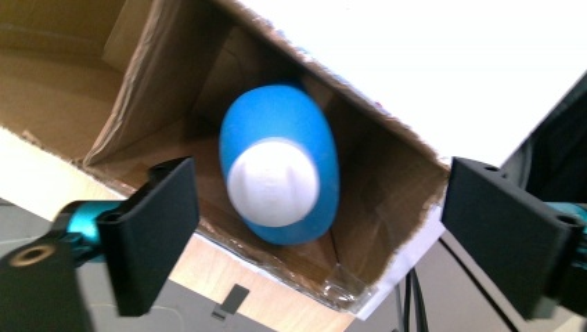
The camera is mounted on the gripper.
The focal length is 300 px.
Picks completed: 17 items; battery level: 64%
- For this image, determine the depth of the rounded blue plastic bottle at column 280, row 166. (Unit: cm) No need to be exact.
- 11 cm
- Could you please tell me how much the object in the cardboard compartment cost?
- Can't tell from the photo.
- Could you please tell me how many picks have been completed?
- 17 items
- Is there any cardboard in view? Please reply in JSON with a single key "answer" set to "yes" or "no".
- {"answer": "yes"}
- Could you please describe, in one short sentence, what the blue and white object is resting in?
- It is resting in a compartment of an open cardboard box.
